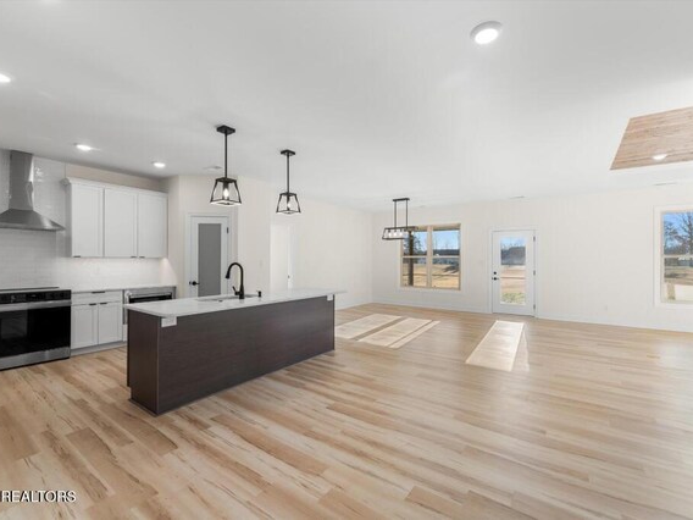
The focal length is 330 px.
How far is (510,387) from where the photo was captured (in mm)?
3414

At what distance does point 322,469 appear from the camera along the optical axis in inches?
83.3

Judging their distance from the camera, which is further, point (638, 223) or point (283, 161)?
point (638, 223)

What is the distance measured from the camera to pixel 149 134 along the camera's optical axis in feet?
12.5

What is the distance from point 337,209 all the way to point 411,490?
7432 millimetres

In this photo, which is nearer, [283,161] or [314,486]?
[314,486]

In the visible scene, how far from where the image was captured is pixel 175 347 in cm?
299

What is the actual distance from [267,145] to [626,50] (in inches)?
138

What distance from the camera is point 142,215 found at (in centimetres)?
548

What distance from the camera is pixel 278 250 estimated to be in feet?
24.4

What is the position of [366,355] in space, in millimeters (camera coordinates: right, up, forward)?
(285, -1341, 4572)

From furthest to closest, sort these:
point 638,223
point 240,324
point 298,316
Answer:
point 638,223 → point 298,316 → point 240,324

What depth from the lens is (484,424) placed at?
2.67m

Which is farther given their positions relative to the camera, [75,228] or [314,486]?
[75,228]

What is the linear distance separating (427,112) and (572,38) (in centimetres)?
129

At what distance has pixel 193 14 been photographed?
1.90m

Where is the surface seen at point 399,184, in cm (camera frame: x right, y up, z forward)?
(101, 142, 616)

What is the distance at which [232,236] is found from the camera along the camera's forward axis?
574 centimetres

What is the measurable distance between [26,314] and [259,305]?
3.04m

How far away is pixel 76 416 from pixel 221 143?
124 inches

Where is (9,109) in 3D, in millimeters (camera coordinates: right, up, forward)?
(-3197, 1429, 3179)

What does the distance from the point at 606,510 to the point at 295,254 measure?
654cm

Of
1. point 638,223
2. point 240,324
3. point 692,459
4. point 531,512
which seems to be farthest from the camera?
point 638,223
